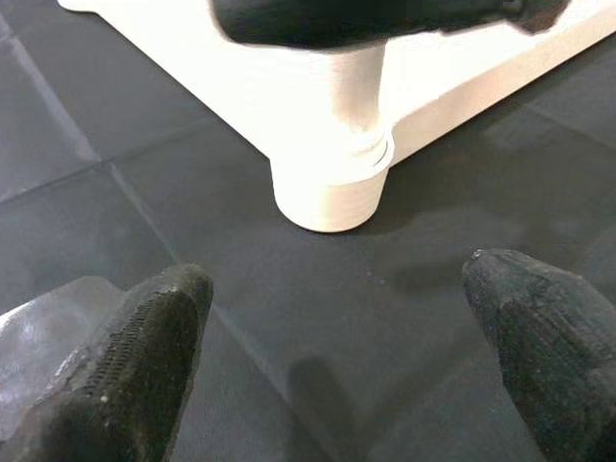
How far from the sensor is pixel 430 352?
162 mm

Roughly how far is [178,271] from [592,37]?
355mm

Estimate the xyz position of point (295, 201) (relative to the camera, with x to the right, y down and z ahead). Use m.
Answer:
(-0.005, -0.013, 0.186)

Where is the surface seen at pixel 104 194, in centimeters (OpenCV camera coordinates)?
(-11.1, -2.0, 22.4)

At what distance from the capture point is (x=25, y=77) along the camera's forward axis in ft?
0.999

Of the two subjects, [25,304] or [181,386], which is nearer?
[181,386]

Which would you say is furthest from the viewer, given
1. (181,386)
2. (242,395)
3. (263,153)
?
(263,153)

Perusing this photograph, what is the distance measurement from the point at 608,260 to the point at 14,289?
27.3 centimetres

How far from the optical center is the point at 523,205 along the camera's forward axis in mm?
217

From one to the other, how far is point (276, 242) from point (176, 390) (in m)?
0.122

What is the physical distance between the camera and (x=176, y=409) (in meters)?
0.077

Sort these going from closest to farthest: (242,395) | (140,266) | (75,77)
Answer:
1. (242,395)
2. (140,266)
3. (75,77)

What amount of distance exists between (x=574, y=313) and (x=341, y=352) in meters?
0.105

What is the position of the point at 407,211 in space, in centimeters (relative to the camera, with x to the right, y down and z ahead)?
(5.2, -1.0, 21.2)

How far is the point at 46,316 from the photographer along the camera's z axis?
0.171m

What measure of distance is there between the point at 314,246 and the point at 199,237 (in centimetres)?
5.6

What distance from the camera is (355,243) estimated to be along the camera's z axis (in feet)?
0.646

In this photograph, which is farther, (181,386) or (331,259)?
(331,259)

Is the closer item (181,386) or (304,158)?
(181,386)

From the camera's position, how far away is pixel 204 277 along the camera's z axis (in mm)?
96

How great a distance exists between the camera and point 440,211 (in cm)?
21.2

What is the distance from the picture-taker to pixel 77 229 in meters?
0.206

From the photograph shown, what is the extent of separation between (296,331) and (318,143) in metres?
0.075
